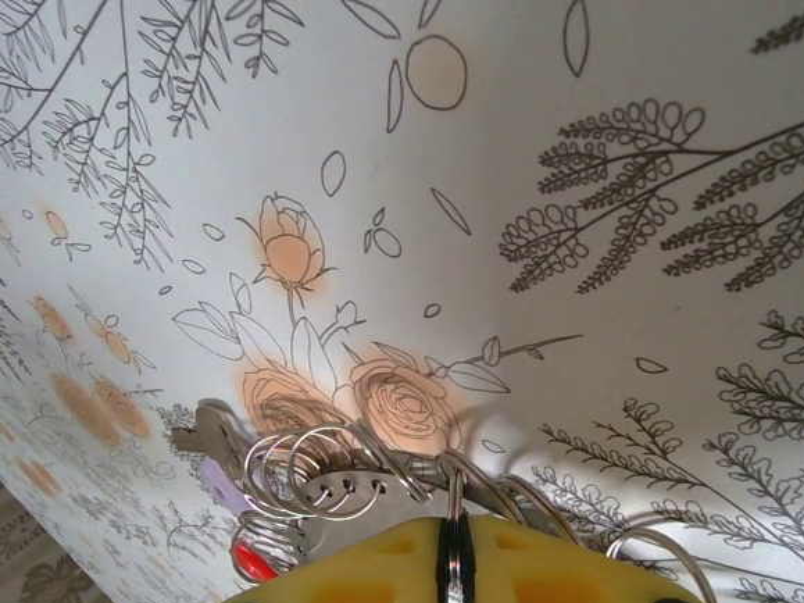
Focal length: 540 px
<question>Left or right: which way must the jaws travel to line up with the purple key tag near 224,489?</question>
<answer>left</answer>
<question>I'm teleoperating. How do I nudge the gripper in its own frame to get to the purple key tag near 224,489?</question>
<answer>left by 77 millimeters, down by 54 millimeters and forward by 75 millimeters</answer>
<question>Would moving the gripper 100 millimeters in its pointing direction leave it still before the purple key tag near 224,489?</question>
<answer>no</answer>
